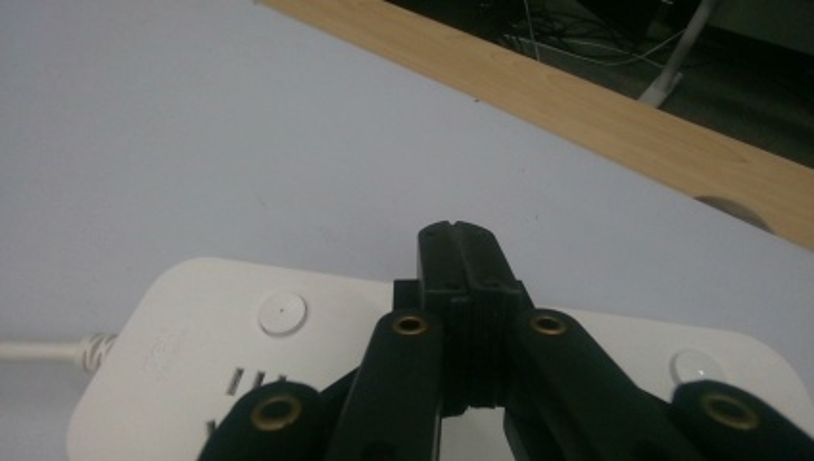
Camera distance of the round button located at (283, 310) in meters? Just the number.
0.131
What's the distance to the white power strip from the camera position in meters? Just the number.
0.128
Grasp planning: width of the round button located at (283, 310) in meters? Just the number.
0.014
